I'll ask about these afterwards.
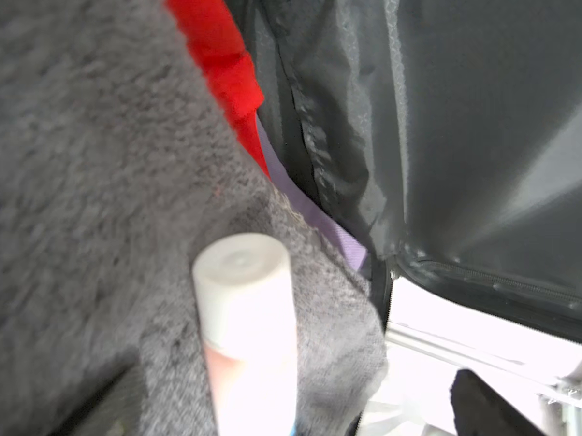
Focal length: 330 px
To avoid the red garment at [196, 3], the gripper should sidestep right.
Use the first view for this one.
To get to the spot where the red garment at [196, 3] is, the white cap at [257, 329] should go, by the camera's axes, 1.4 centimeters left, 8.7 centimeters up and 1.8 centimeters back.
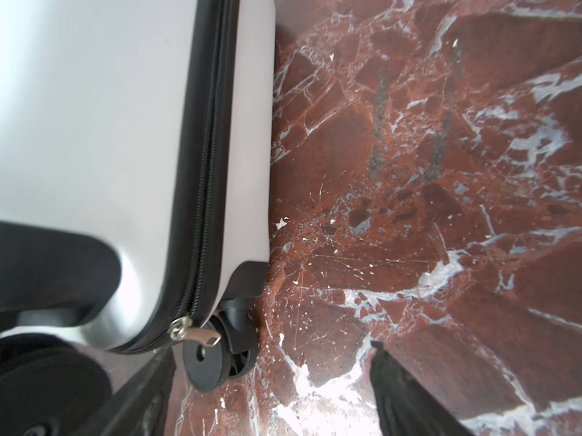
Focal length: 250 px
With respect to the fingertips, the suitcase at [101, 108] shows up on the left side of the frame.
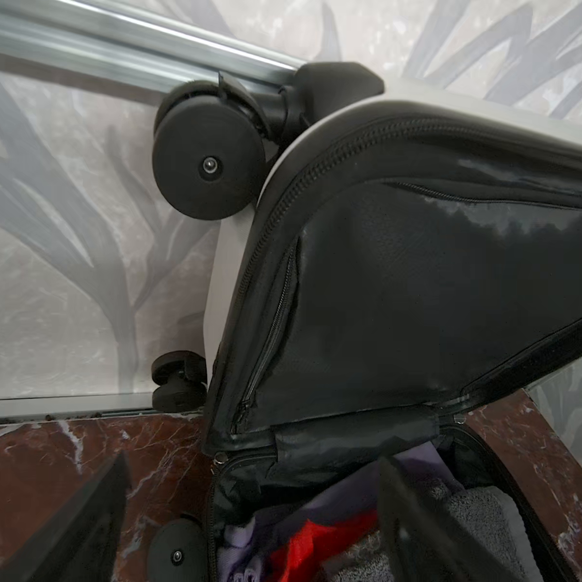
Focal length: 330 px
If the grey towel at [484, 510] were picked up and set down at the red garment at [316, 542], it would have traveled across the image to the left.
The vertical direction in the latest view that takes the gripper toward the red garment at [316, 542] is down.
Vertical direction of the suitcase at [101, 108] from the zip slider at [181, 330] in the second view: up
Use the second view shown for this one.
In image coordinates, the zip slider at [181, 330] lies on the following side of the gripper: left.
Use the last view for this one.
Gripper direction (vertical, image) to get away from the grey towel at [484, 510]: up.
